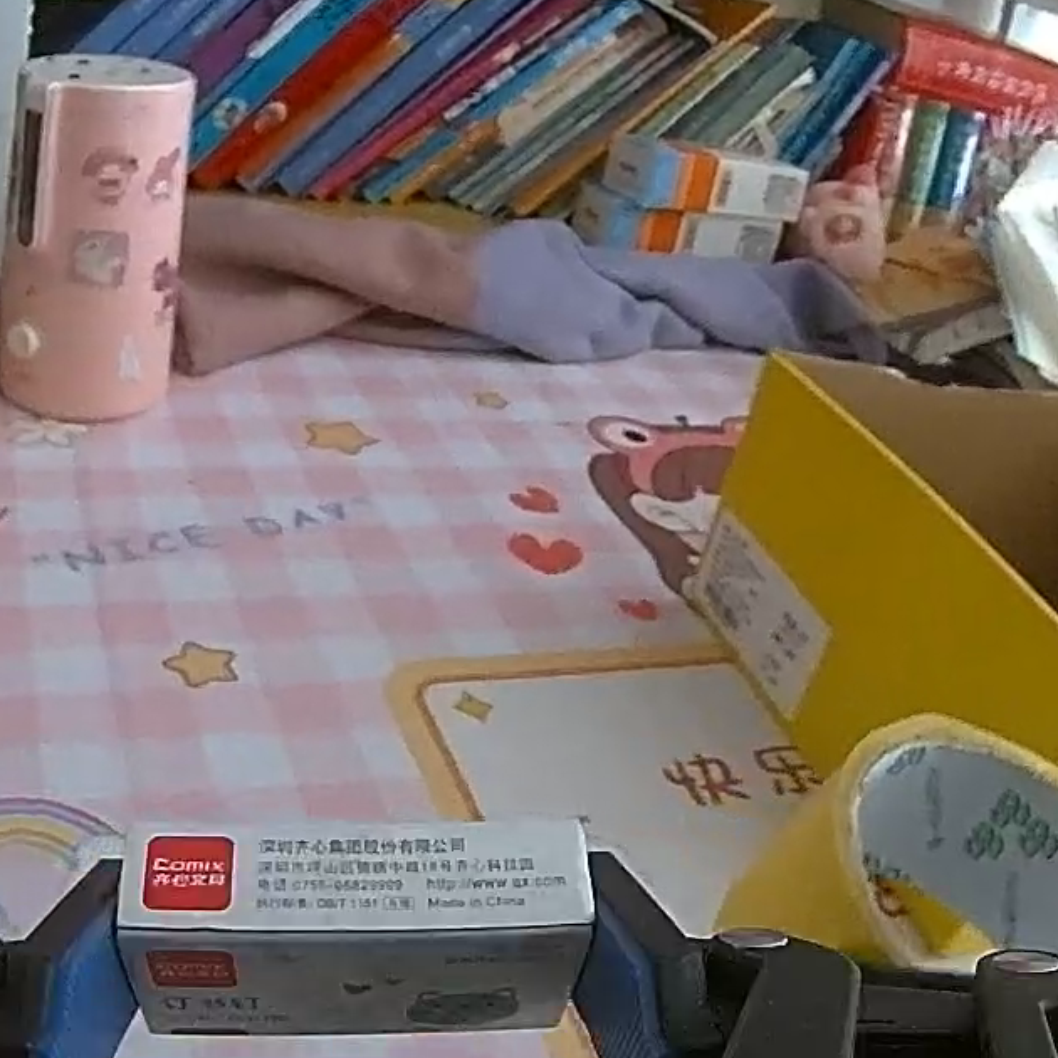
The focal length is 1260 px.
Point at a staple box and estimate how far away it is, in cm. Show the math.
Location: (356, 929)
Endpoints: (120, 934), (592, 922)
Apparent size = sqrt((592 - 120)**2 + (934 - 922)**2) = 472 px
Physical size ~ 4.4 cm
Depth = focal length * physical size / apparent size = 1260 * 4.4 / 472 = 11.7 cm
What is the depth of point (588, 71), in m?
0.81
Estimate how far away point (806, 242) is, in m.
0.85
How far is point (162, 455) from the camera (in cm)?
56.5
